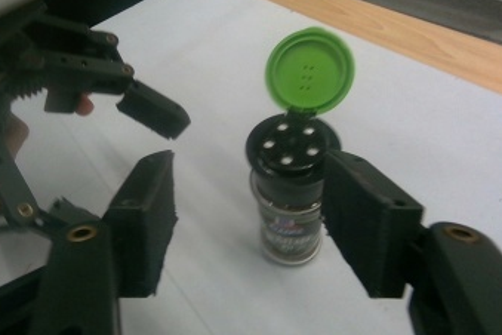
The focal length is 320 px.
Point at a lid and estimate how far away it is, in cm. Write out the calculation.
Location: (311, 58)
Endpoints: (268, 58), (351, 82)
Size in pixels = √((351 − 268)² + (82 − 58)²) = 86 px
Physical size ≈ 4.0 cm
Depth = focal length × physical size ÷ size in pixels = 320 × 4.0 ÷ 86 = 14.9 cm
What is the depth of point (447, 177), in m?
0.230
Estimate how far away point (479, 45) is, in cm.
33.4
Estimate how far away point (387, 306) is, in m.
0.187
